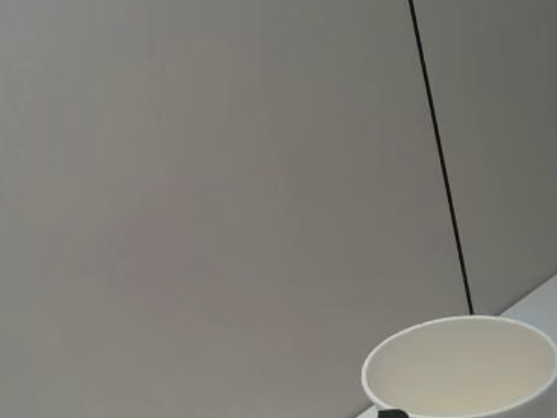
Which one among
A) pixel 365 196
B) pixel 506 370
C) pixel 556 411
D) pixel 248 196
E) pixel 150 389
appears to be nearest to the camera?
pixel 556 411

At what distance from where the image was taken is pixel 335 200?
419 mm

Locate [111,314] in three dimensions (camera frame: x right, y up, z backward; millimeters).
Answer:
(-95, -60, -331)

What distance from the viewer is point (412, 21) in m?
0.447

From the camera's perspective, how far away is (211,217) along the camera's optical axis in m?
0.364

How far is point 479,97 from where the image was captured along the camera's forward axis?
1.621 ft

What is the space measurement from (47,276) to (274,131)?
167 mm

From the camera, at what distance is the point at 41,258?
30.7 cm

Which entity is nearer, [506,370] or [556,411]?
[556,411]

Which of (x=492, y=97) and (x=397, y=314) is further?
(x=492, y=97)

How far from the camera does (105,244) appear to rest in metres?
0.327

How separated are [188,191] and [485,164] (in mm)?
269

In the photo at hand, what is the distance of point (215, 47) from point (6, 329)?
19.9 cm

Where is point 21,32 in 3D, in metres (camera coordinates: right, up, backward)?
(-0.129, 0.089, -0.295)

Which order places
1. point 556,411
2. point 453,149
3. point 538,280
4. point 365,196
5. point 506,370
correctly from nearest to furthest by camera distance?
point 556,411, point 506,370, point 365,196, point 453,149, point 538,280

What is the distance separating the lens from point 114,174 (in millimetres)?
327

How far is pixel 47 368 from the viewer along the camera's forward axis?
0.312 meters

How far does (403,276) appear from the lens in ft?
1.513

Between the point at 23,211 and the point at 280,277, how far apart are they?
17.1cm

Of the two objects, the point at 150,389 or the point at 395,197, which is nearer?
the point at 150,389

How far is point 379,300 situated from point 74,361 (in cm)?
22.8

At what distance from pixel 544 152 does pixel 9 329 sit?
0.462 metres

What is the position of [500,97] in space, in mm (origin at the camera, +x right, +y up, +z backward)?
(180, 90, -508)
